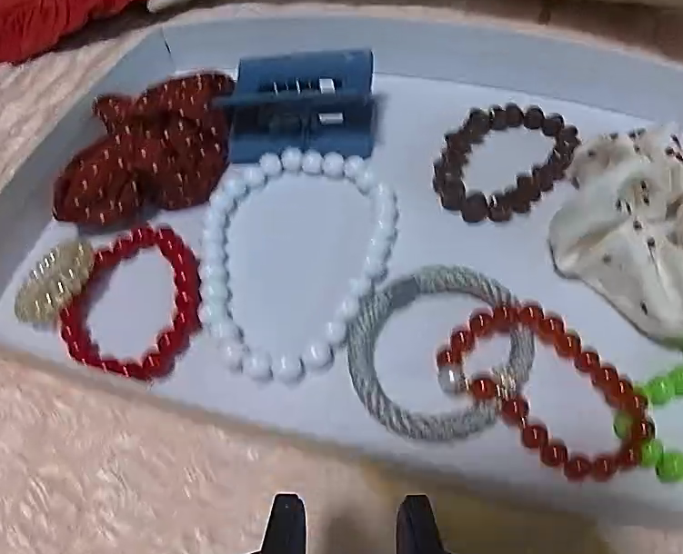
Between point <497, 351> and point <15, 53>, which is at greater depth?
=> That would be point <15, 53>.
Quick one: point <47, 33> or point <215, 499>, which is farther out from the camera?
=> Point <47, 33>, it's more distant.
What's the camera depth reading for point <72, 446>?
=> Roughly 0.167 m from the viewpoint.
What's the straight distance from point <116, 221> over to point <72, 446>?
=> My estimate is 0.103 m.
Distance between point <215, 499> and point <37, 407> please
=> Approximately 0.080 m.
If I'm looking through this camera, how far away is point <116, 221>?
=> Roughly 0.230 m.
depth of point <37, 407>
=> Somewhere near 0.178 m.
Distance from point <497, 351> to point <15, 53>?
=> Somewhere around 0.441 m.
